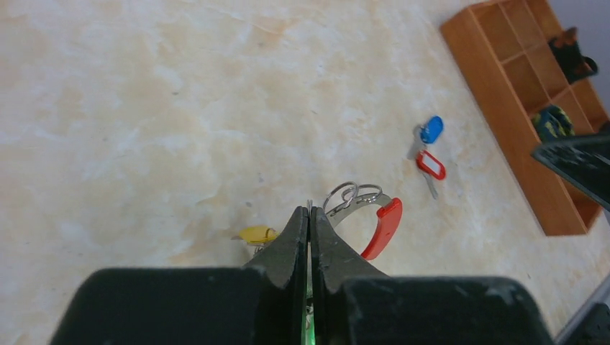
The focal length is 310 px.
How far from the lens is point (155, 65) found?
0.832 ft

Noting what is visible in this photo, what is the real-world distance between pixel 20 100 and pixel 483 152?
0.49 meters

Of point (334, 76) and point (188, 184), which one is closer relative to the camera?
point (188, 184)

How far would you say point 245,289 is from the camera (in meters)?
0.03

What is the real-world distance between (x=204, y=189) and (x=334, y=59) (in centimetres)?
20.4

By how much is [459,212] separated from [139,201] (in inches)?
13.61

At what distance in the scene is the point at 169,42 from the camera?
0.26 metres

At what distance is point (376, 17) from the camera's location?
1.297 ft

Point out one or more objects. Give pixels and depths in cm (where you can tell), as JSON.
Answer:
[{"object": "keyring", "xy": [360, 204]}, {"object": "yellow tag", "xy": [257, 233], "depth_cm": 25.7}]

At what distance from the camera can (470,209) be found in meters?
0.39

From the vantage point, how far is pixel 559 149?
226 millimetres

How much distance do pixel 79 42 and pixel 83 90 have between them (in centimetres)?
4.0

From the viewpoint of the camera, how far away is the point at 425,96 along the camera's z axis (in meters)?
0.40

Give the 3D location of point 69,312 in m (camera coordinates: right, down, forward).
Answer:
(-0.025, 0.014, 0.031)

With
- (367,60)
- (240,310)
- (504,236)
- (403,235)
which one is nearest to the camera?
(240,310)

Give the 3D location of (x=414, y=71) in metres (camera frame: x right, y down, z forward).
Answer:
(0.136, -0.132, 0.404)

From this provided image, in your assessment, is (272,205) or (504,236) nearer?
(272,205)

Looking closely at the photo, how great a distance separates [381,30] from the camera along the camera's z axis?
0.39m
